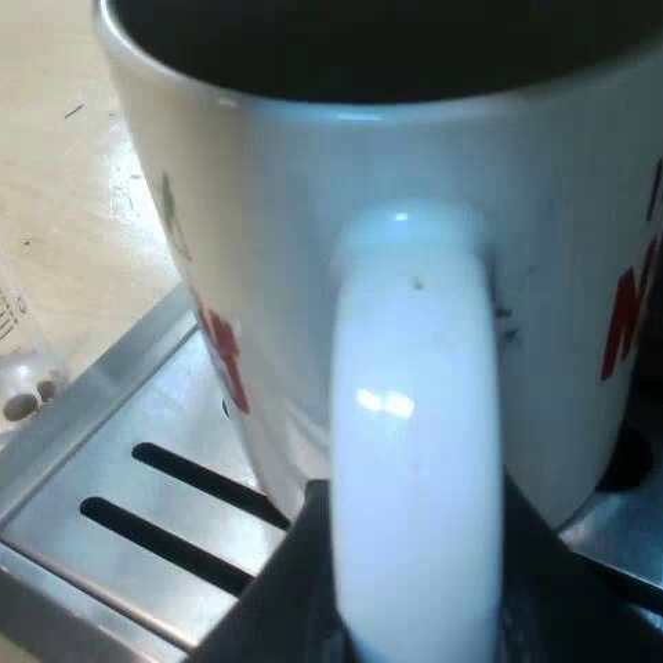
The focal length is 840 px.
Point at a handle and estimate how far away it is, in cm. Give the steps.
Position in the image: (416, 434)
Opposite edges: (332, 432), (499, 432)
Apparent span = 499 - 332 = 167 px
Physical span ≈ 1.6 cm
Distance from the camera = focal length · physical span / apparent span = 840 · 1.6 / 167 = 8.0 cm
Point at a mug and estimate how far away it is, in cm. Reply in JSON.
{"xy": [413, 194], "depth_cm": 10.0}
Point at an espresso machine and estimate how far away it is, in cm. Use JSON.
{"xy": [115, 532], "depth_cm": 16.9}
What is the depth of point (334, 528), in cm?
8.2
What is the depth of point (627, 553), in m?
0.15
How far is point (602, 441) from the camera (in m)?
0.15
